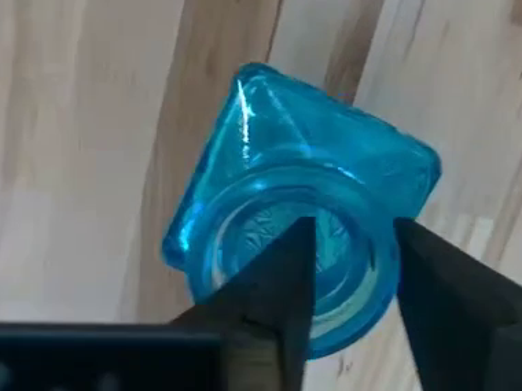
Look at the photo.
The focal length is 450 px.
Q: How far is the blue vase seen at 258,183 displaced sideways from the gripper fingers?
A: 0.024 meters left
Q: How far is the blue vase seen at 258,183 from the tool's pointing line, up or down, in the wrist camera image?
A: 0.015 meters up
